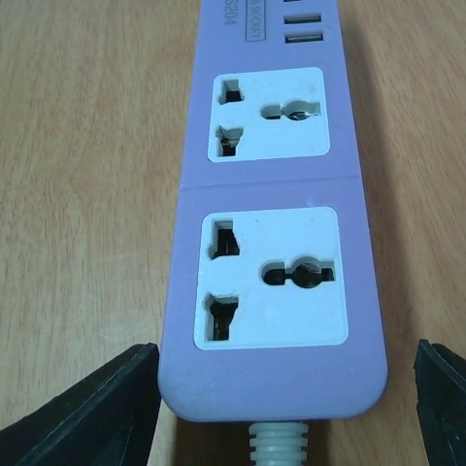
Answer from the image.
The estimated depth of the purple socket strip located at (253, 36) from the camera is 12.7 centimetres.
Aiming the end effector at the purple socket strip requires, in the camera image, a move up.
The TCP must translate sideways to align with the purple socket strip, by 1.2 centimetres to the left.
